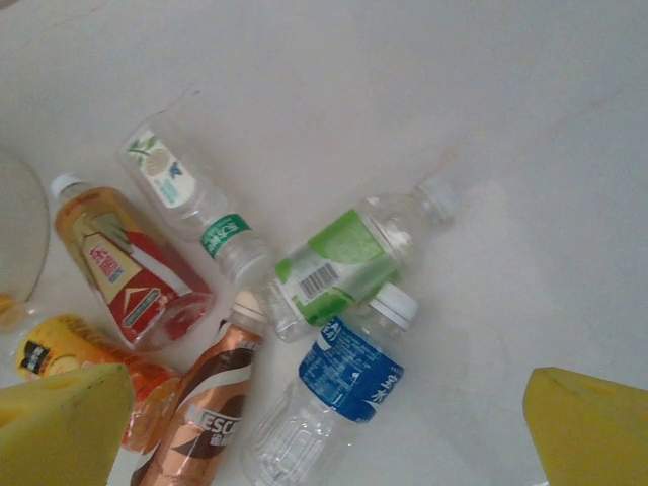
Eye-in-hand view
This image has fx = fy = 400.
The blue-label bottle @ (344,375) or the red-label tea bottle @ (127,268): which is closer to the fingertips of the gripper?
The blue-label bottle.
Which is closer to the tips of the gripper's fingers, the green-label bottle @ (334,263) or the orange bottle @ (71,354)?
The green-label bottle.
